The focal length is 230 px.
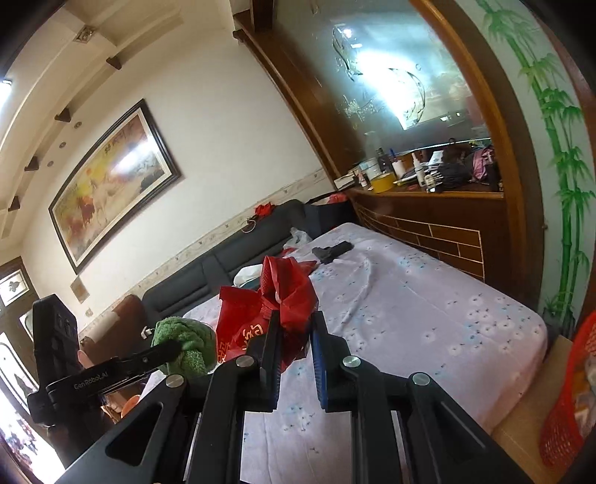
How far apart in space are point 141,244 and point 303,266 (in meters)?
1.938

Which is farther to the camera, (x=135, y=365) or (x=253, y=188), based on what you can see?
(x=253, y=188)

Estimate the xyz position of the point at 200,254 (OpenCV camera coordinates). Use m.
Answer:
(-0.855, -0.032, 1.994)

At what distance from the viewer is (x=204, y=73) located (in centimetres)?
151.9

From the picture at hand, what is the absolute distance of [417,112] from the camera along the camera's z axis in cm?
59.3

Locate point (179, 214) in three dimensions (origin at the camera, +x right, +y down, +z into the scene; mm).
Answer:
(-1043, -400, 1886)

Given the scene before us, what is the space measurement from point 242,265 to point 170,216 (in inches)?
33.77

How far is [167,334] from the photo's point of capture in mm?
184

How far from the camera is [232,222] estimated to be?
1959mm

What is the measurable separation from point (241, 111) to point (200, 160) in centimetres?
57.3

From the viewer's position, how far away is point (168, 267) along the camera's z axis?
6.572ft

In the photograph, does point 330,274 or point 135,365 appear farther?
point 330,274

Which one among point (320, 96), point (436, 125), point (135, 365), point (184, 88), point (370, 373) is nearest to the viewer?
point (370, 373)

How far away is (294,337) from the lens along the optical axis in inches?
4.10

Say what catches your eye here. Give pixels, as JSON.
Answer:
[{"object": "red plastic bag", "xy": [275, 305]}]

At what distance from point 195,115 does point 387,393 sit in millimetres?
2274

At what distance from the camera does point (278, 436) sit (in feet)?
0.854

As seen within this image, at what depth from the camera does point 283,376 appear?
1.250ft
